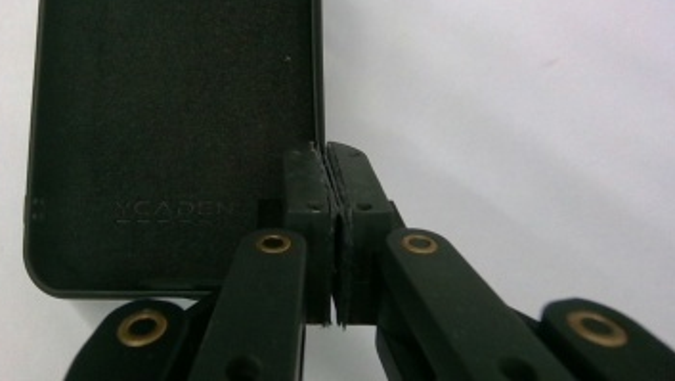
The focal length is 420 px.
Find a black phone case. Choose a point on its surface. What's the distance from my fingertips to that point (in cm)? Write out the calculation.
Where the fingertips would meet: pixel (316, 175), depth ≈ 11.2 cm
Black phone case: pixel (178, 69), depth ≈ 9.4 cm
Forward = object depth - fingertip depth = 9.4 - 11.2 = -1.8 cm
Right of the fingertips ≈ -3.3 cm
Down from the fingertips ≈ -2.5 cm
Straight-line distance = sqrt(forward^2 + right^2 + down^2) = sqrt((-1.8)^2 + (-3.3)^2 + (-2.5)^2) = 4.5 cm
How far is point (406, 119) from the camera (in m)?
0.148
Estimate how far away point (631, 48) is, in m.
0.156
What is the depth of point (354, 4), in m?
0.165
